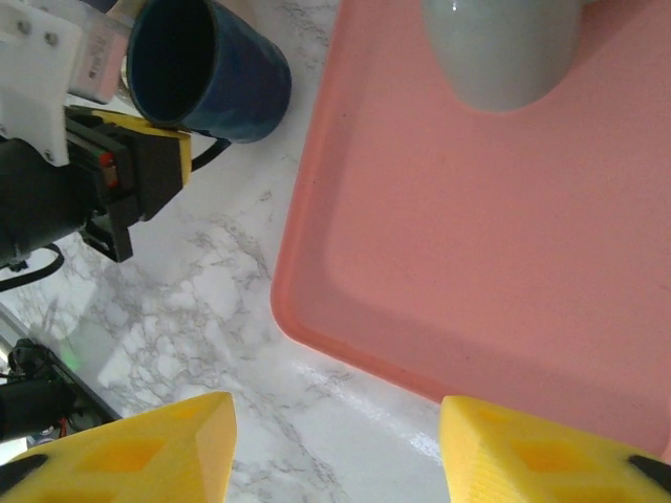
> Seen in this image, does the pink tray seen at 480,256 lie right or left of the gripper?
Right.
> Toward the mug seen at 234,79 in the image: is the pink tray seen at 480,256 moved up or down?
Up.
> Relative to the mug seen at 234,79, is the gripper on the right or the left in this photo?
Right.
